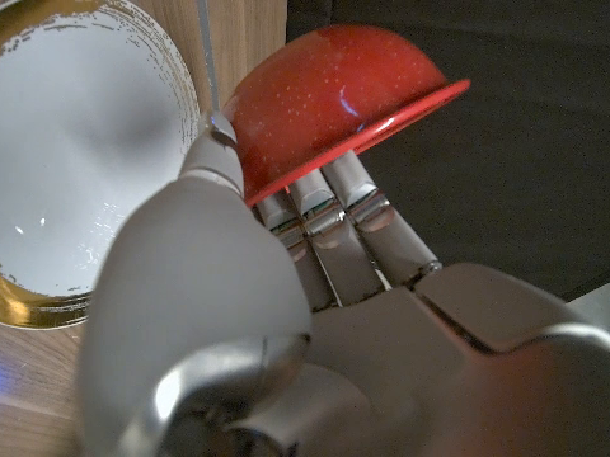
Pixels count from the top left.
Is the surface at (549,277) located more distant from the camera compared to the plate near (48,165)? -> yes
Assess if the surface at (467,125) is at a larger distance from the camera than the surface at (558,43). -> yes
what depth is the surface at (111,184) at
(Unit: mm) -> It's 251 mm away.
